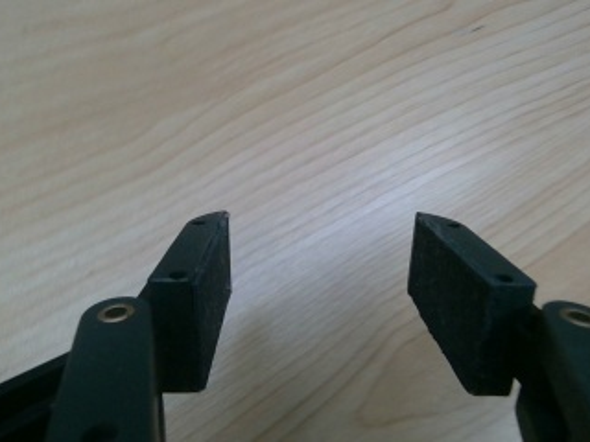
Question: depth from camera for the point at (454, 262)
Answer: Roughly 8.1 centimetres.

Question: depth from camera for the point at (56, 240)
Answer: Roughly 13.4 centimetres.

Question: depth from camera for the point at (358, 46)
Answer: Roughly 18.5 centimetres.

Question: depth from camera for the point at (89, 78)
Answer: Roughly 17.4 centimetres.

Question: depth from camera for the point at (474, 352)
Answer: Roughly 7.4 centimetres.

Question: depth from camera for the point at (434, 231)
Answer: Roughly 9.0 centimetres.

